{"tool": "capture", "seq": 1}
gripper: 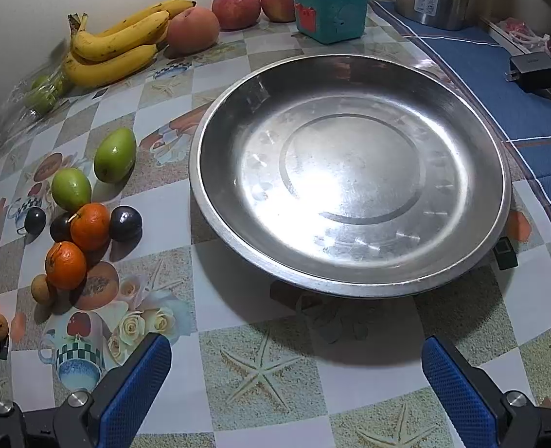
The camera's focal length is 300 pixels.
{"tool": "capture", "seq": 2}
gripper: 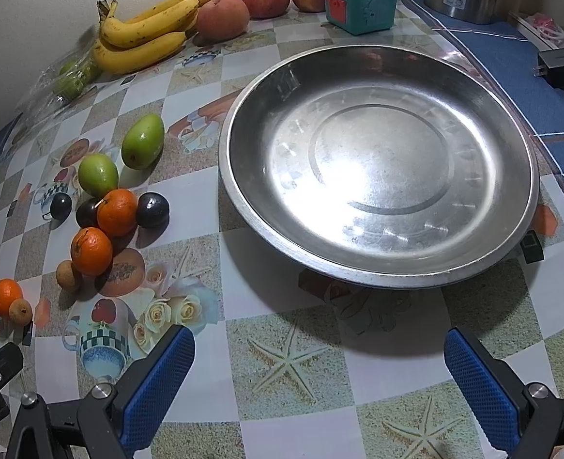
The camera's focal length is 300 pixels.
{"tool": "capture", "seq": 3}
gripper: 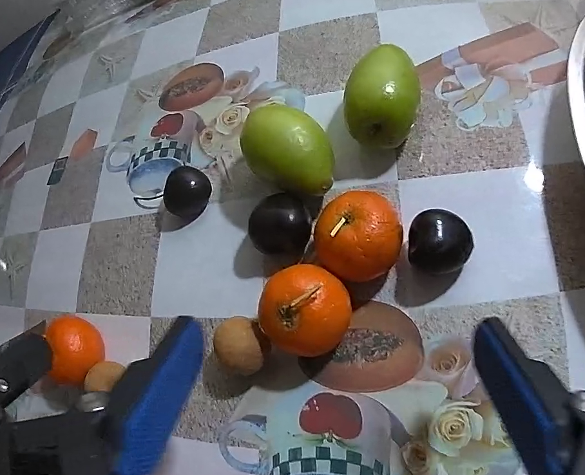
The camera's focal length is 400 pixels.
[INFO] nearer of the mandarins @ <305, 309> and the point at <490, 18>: The mandarins @ <305, 309>.
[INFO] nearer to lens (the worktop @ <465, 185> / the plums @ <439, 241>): The plums.
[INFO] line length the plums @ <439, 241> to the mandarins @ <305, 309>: 0.057 meters.
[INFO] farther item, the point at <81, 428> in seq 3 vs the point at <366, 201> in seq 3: The point at <366, 201> in seq 3.
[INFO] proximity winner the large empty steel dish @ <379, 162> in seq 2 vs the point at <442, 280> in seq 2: The point at <442, 280> in seq 2.
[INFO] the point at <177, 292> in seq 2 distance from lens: 0.187 meters.
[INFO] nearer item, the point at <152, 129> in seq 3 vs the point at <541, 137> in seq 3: The point at <541, 137> in seq 3.
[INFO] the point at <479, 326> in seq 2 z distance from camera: 0.142 meters.
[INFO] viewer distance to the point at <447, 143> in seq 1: 0.217 meters.
